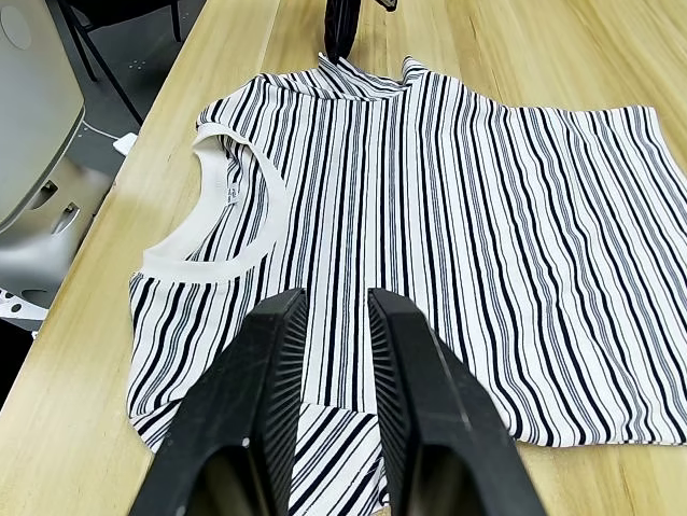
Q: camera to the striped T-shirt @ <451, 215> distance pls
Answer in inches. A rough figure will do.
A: Roughly 10 inches from the viewpoint.
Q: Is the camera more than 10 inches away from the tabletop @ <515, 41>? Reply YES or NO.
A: YES
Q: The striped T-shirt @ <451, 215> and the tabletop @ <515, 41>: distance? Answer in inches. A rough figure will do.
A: ~12 inches
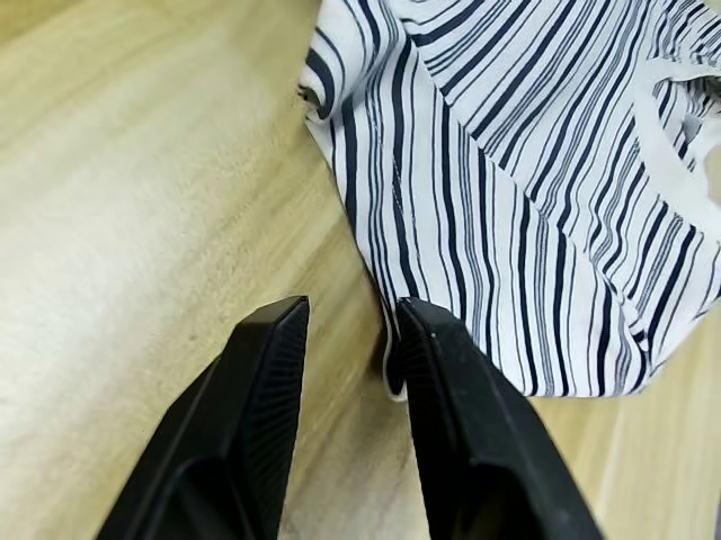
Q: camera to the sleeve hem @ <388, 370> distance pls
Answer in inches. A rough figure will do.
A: Roughly 4 inches from the viewpoint.
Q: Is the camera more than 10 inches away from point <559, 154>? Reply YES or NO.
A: NO
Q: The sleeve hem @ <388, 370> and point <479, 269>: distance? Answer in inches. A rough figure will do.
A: ~2 inches
